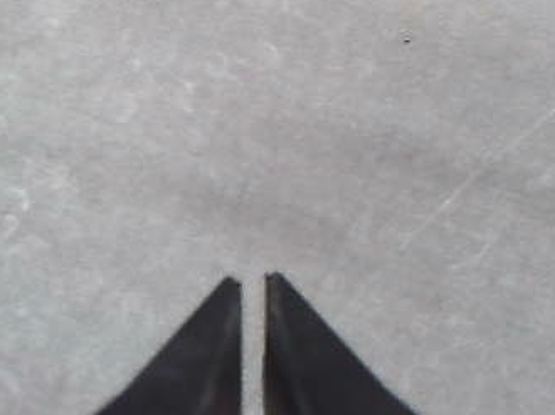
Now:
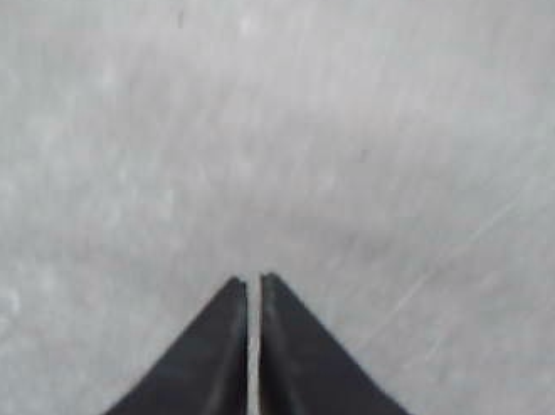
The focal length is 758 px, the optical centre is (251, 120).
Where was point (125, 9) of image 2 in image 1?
out of view
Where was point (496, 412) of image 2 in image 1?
[553, 318]
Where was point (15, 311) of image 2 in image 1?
[25, 210]
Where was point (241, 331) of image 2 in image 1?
on the gripper
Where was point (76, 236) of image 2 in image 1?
[88, 129]
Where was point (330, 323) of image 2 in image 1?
[368, 223]
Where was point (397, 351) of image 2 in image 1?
[443, 254]
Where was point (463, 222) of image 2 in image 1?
[519, 113]
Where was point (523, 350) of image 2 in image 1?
out of view
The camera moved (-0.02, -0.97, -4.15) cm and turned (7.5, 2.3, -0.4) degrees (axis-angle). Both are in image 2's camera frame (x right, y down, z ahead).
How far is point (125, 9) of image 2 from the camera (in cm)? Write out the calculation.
Match in image 1: out of view, so can't triangulate
Estimated depth ≈ 45.1 cm
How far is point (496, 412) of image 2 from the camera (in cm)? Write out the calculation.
Match in image 1: (553, 318)
Lens distortion: small
With the camera's turn undone = (553, 318) rotated by (-7.5, -2.3, 0.4) degrees = (529, 426)
Shift in x = 529 - 496 = 33 px
Pixels from centre = 529 - 251 = 278 px
Depth = (focal length · move right - pixels from centre · move ahead) / shift = (758 · (-0.02) - 278 · (-4.15)) / 33 = (-15.16 - (-1153.7)) / 33 = 1138.54 / 33 = 34.5 cm
